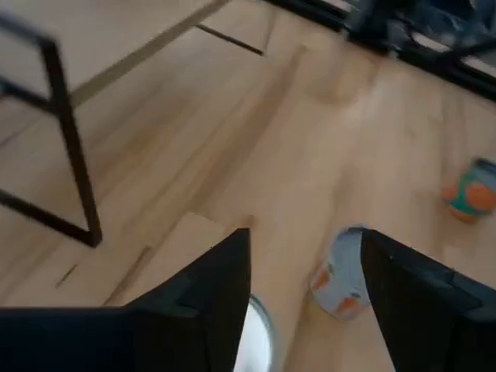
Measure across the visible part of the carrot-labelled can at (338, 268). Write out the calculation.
Actual span: about 7.4 cm
Endpoints: (336, 235), (342, 318)
Span in the image = sqrt((342 - 336)^2 + (318 - 235)^2) = 83 px
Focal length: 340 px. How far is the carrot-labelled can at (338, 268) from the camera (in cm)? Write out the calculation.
Distance = focal length * actual span / span in the image = 340 * 7.4 / 83 = 30.3 cm
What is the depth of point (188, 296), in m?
0.063
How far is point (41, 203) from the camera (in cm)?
29.0
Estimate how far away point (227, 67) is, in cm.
49.8
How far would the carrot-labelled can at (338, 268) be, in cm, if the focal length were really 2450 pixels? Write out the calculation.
Distance = focal length * actual span / span in the image = 2450 * 7.4 / 83 = 218.4 cm
